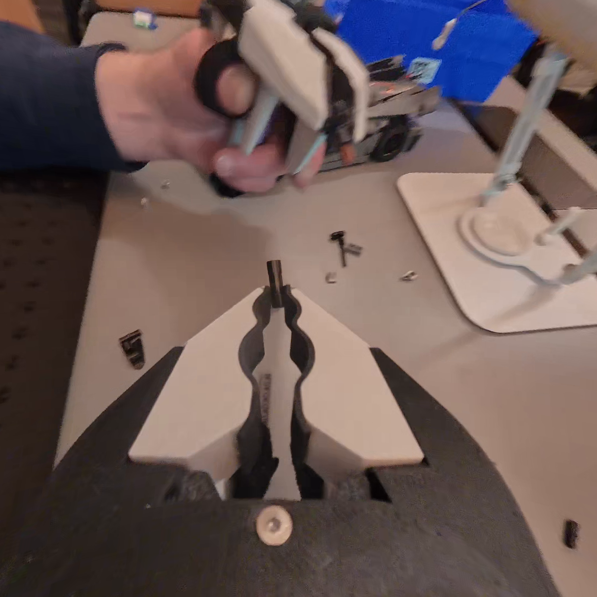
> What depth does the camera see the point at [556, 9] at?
24.3 cm
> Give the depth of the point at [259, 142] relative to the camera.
21.4 cm
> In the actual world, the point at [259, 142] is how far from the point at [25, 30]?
22.0 cm
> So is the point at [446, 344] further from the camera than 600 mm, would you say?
No
